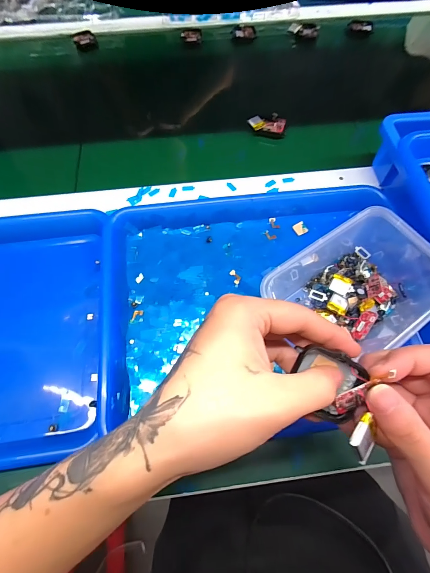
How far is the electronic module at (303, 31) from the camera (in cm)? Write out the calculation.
Endpoints: (287, 30), (318, 32)
Physical size ≈ 5.8 cm
Apparent size = √((318 − 287)² + (32 − 30)²) = 31 px
Focal length ≈ 290 px
Depth = focal length × physical size / apparent size = 290 × 5.8 / 31 = 54.3 cm
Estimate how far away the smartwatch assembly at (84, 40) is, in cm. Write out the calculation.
Endpoints: (74, 45), (95, 36)
Physical size ≈ 4.1 cm
Apparent size = √((95 − 74)² + (45 − 36)²) = 23 px
Depth = focal length × physical size / apparent size = 290 × 4.1 / 23 = 51.7 cm
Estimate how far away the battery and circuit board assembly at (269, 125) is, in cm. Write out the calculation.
Endpoints: (247, 120), (286, 128)
Physical size ≈ 5.9 cm
Apparent size = √((286 − 247)² + (128 − 120)²) = 40 px
Depth = focal length × physical size / apparent size = 290 × 5.9 / 40 = 42.8 cm
